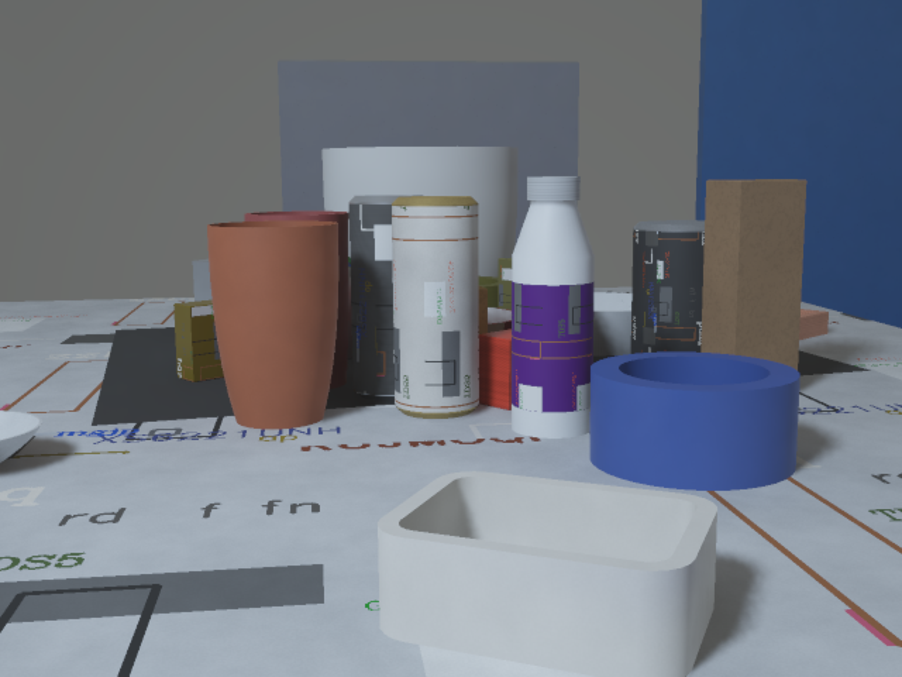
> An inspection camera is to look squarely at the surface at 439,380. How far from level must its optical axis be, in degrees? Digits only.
0
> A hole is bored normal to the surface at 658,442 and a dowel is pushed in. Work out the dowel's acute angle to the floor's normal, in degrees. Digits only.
90
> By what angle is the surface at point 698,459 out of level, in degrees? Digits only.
90
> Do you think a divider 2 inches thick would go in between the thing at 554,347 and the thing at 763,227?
Yes.
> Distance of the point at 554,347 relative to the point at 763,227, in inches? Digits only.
7
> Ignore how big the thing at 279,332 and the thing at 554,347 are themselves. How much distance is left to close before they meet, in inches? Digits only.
4
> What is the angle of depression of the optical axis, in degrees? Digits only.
9
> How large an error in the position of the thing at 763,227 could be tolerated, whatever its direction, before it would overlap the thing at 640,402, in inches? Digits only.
4
